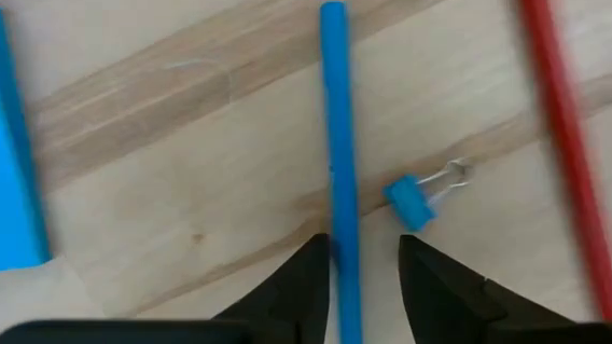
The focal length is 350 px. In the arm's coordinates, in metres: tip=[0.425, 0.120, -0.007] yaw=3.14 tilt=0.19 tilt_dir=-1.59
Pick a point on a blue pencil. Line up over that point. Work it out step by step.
Blue pencil: at (332, 13)
Where the gripper would land: (362, 247)
Error right in the image ≈ -0.010 m
Error up in the image ≈ 0.067 m
Image right, in the arm's axes = (cos(yaw), sin(yaw)) = (cos(3.14), sin(3.14)) = (-1.000, 0.002)
Image up, in the arm's axes = (-sin(yaw), cos(yaw)) = (-0.002, -1.000)
Move = error right · image right + error up · image up = -0.010 · (-1.000, 0.002) + 0.067 · (-0.002, -1.000) = (0.010, -0.067) m
New position = tip + move = (0.425, 0.120) + (0.010, -0.067) = (0.435, 0.053) m
Distance to move = √(0.010² + (-0.067)²) = 0.068 m
Lined up before moving (within 0.02 m)? 0.068 ≥ 0.02, so no
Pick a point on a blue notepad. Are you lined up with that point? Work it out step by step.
Blue notepad: at (14, 234)
Where the gripper would land: (362, 247)
Error right in the image ≈ -0.102 m
Error up in the image ≈ 0.007 m
Image right, in the arm's axes = (cos(yaw), sin(yaw)) = (cos(3.14), sin(3.14)) = (-1.000, 0.002)
Image up, in the arm's axes = (-sin(yaw), cos(yaw)) = (-0.002, -1.000)
Move = error right · image right + error up · image up = -0.102 · (-1.000, 0.002) + 0.007 · (-0.002, -1.000) = (0.102, -0.007) m
New position = tip + move = (0.425, 0.120) + (0.102, -0.007) = (0.527, 0.113) m
Distance to move = √(0.102² + (-0.007)²) = 0.102 m
Lined up (within 0.02 m)? 0.102 ≥ 0.02, so no
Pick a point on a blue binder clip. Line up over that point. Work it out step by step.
Blue binder clip: at (406, 196)
Where the gripper would land: (362, 247)
Error right in the image ≈ 0.012 m
Error up in the image ≈ 0.018 m
Image right, in the arm's axes = (cos(yaw), sin(yaw)) = (cos(3.14), sin(3.14)) = (-1.000, 0.002)
Image up, in the arm's axes = (-sin(yaw), cos(yaw)) = (-0.002, -1.000)
Move = error right · image right + error up · image up = 0.012 · (-1.000, 0.002) + 0.018 · (-0.002, -1.000) = (-0.012, -0.018) m
New position = tip + move = (0.425, 0.120) + (-0.012, -0.018) = (0.413, 0.102) m
Distance to move = √((-0.012)² + (-0.018)²) = 0.022 m
Lined up before moving (within 0.02 m)? 0.022 ≥ 0.02, so no
